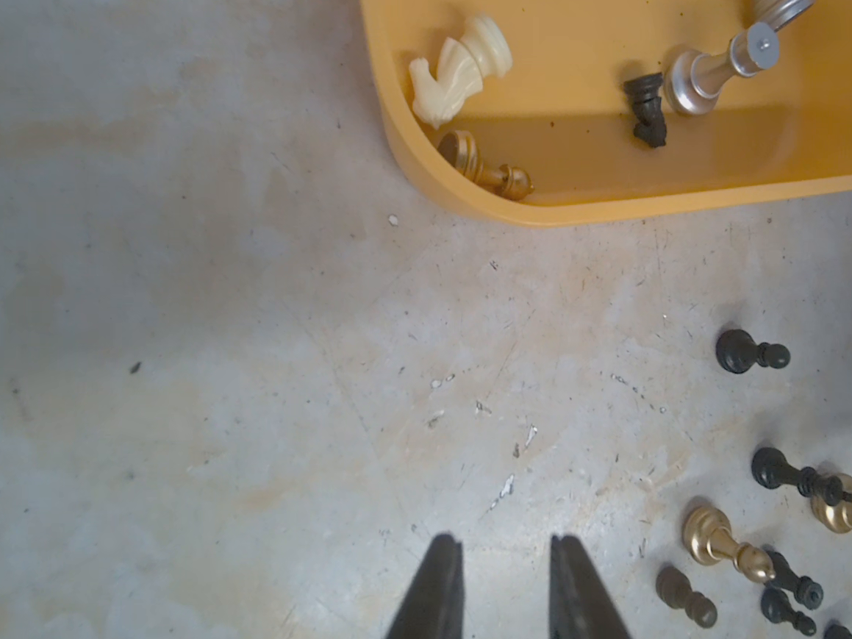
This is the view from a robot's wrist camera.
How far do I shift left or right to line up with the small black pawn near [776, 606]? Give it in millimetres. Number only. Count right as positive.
+146
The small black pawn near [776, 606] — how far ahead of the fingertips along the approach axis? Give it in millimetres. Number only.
88
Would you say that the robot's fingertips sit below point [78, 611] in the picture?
no
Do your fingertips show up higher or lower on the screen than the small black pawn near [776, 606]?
higher
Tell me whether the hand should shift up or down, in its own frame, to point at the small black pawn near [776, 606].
down
